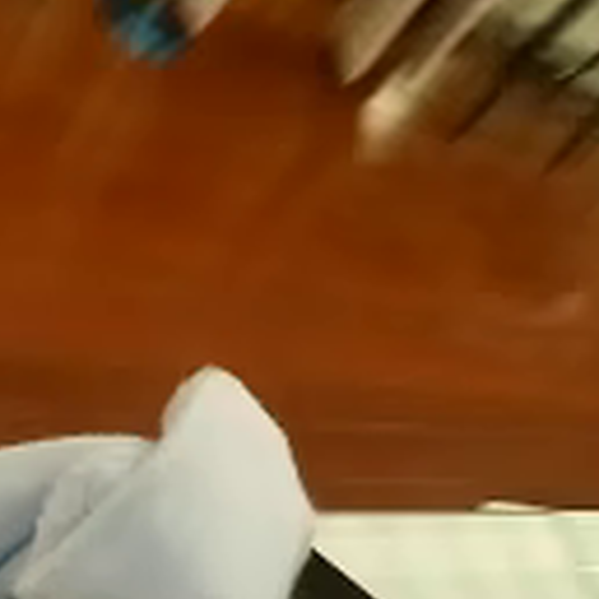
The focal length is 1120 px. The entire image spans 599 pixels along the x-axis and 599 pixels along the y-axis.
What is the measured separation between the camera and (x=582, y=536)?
3.533 feet

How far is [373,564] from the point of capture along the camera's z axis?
0.893 metres

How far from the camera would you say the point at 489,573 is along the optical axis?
0.965 metres

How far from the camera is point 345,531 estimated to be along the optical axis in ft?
2.951

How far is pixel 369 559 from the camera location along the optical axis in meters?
0.894
